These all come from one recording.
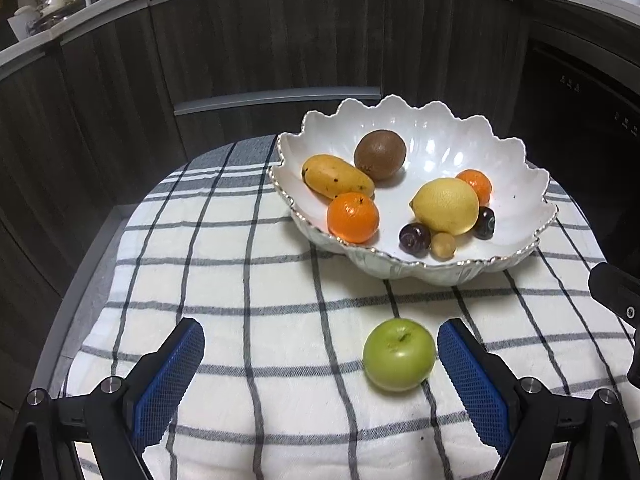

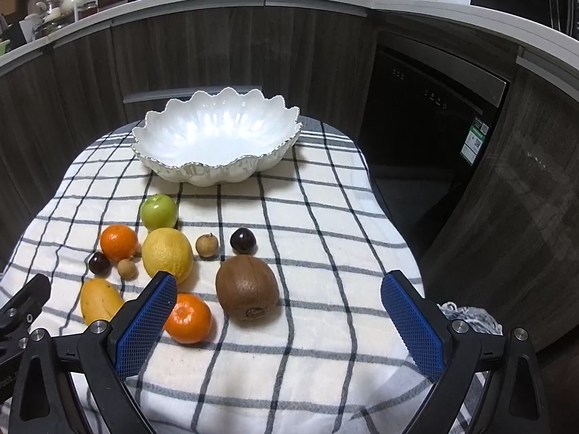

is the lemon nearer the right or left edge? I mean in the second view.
Left.
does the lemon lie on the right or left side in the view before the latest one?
Right.
